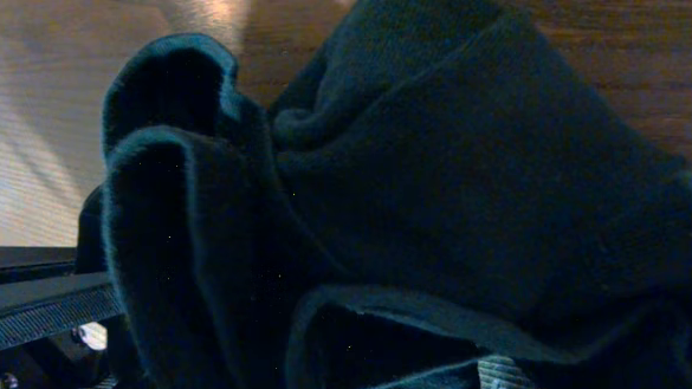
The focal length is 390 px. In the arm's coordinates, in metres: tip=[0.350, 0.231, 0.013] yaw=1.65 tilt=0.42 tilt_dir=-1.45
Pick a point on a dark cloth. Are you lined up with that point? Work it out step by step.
Dark cloth: at (389, 229)
Going straight down, the gripper lands at: (360, 352)
Gap right in the picture ≈ 0.005 m
Gap up in the picture ≈ 0.034 m
Picture right, in the arm's axes = (cos(yaw), sin(yaw)) = (cos(1.65), sin(1.65)) = (-0.079, 0.997)
Picture up, in the arm's axes = (-sin(yaw), cos(yaw)) = (-0.997, -0.079)
Move = gap right * picture right + gap up * picture up = 0.005 * (-0.079, 0.997) + 0.034 * (-0.997, -0.079) = (-0.034, 0.002) m
New position = tip + move = (0.350, 0.231) + (-0.034, 0.002) = (0.316, 0.233) m
Length of the move = sqrt((-0.034)^2 + 0.002^2) = 0.034 m
Lined up (within 0.02 m)? 0.034 >= 0.02, so no
